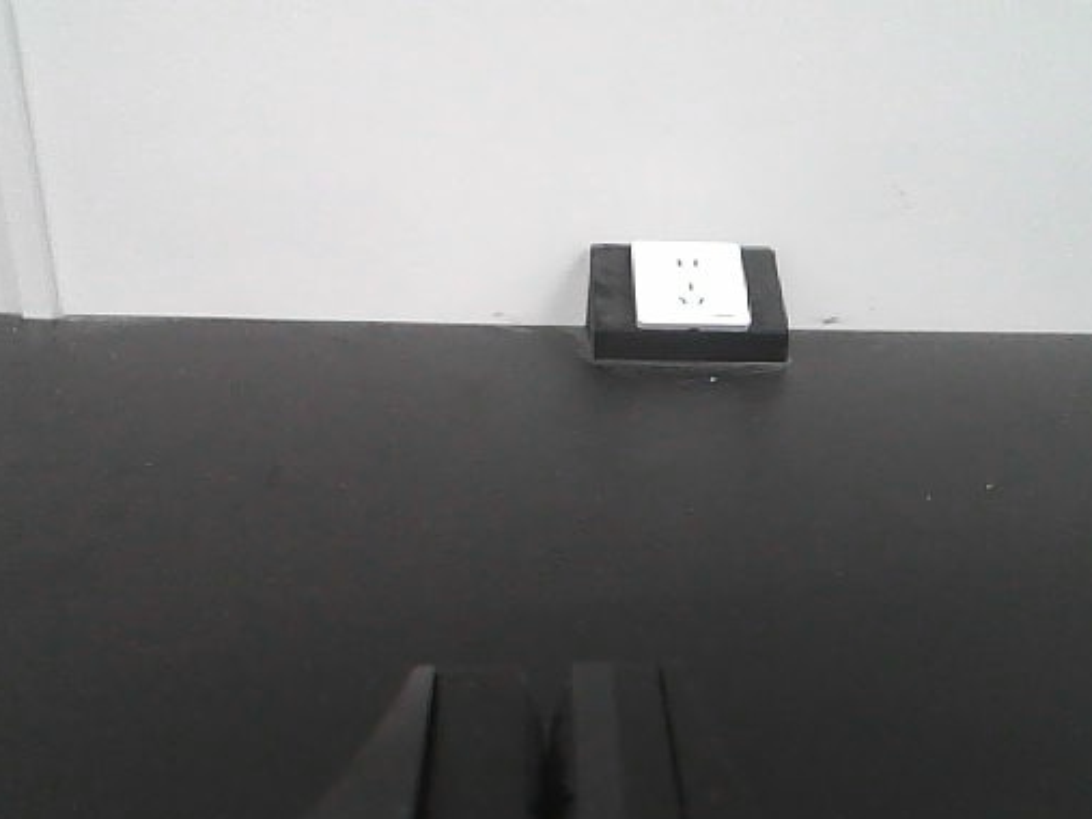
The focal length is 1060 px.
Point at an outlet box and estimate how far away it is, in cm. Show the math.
Position in the image: (690, 281)
Edges: (634, 286), (746, 286)
Size in the image = 746 − 634 = 112 px
True size ≈ 8.5 cm
Distance from the camera = focal length × true size ÷ size in the image = 1060 × 8.5 ÷ 112 = 80.4 cm
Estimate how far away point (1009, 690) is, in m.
0.429
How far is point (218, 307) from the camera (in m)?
0.859
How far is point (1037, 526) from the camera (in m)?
0.561
